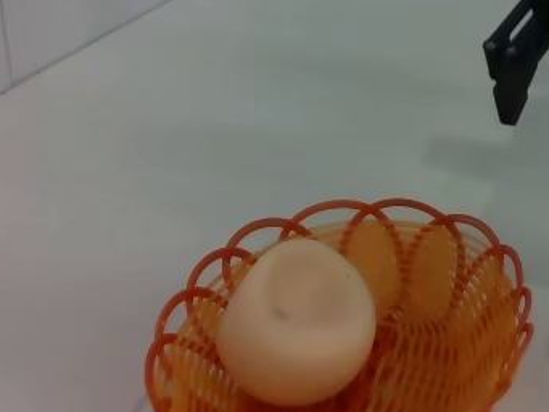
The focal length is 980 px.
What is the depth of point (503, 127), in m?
0.617
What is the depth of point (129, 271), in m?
0.454
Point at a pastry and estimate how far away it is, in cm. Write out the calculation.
Pixel: (298, 321)
Edges: (250, 393), (348, 261)
Apparent span = √((348 − 250)² + (393 − 261)²) = 164 px
Real span ≈ 6.2 cm
Distance = focal length × real span / apparent span = 980 × 6.2 / 164 = 37.0 cm
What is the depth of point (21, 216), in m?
0.494
